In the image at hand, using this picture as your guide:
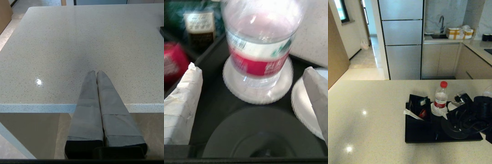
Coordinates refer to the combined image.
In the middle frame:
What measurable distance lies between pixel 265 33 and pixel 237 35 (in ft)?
0.07

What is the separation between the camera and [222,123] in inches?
6.77

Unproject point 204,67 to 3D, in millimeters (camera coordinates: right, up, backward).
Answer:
(-50, 18, -176)

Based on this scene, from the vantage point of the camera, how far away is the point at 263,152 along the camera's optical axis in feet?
0.51

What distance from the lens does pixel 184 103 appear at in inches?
3.15

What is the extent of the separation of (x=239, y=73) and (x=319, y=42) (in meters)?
0.17

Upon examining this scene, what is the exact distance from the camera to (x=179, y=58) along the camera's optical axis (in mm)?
171

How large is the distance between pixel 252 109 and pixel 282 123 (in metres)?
0.04

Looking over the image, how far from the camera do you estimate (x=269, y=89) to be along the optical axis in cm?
18.9

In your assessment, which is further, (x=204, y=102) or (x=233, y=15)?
(x=204, y=102)

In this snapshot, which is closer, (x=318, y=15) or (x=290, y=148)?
(x=290, y=148)

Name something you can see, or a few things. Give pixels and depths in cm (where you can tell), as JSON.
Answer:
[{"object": "water bottle", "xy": [260, 45]}, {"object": "coaster", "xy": [233, 91], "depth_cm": 19.3}]

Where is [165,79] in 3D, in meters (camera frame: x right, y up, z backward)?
(-0.102, 0.004, -0.182)

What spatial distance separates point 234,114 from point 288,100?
74 millimetres

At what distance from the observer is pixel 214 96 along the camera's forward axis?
19.8cm

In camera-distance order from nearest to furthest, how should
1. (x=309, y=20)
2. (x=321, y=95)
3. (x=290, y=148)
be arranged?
(x=321, y=95) → (x=290, y=148) → (x=309, y=20)

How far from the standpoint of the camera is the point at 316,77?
0.10 metres

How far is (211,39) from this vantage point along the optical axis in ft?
0.67
